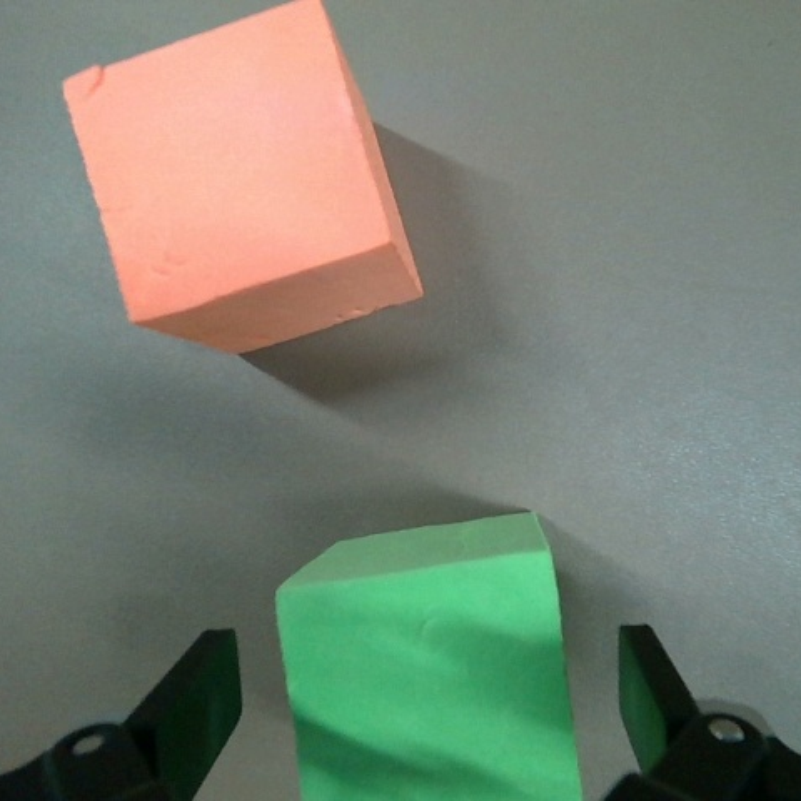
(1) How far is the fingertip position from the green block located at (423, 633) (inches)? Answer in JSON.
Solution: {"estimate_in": 1.3}
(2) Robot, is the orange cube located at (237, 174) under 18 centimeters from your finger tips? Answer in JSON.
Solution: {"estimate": true}
